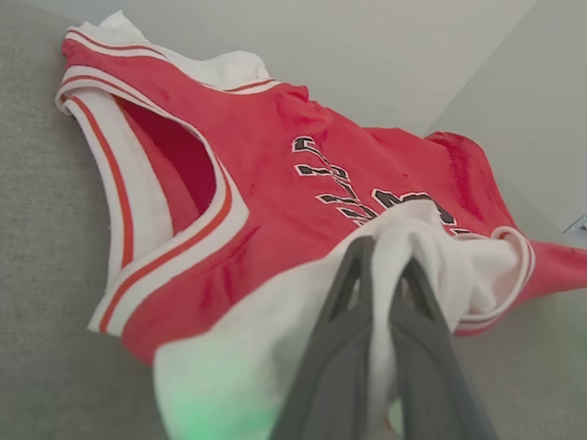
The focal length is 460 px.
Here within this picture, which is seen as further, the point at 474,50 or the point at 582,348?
the point at 474,50

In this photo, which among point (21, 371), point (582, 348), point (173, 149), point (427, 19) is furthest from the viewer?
point (427, 19)

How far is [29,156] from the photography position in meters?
0.243

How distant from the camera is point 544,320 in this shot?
0.415 m

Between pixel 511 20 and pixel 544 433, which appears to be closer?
pixel 544 433

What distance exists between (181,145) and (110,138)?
0.036m

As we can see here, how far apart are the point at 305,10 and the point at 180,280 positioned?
0.480m

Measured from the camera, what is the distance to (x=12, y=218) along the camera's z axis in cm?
21.6

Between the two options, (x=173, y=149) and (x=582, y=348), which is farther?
(x=582, y=348)

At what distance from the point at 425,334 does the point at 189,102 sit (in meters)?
0.268

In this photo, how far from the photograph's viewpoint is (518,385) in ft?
1.067

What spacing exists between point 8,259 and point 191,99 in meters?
0.149

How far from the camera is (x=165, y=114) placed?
0.269m

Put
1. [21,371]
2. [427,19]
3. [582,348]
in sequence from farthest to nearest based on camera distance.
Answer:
1. [427,19]
2. [582,348]
3. [21,371]

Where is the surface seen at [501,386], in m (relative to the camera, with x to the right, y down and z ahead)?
(0.146, 0.119, 0.313)

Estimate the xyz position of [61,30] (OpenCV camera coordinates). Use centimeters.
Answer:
(-16.2, -13.5, 34.4)

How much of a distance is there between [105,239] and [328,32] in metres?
0.480

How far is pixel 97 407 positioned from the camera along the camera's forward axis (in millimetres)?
183

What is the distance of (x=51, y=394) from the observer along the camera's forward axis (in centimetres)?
17.9

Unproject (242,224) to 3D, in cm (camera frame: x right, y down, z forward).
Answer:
(-2.4, 0.1, 23.8)

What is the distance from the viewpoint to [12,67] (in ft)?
0.937

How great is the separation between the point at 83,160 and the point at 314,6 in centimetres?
42.1

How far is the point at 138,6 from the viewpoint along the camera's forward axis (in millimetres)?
533
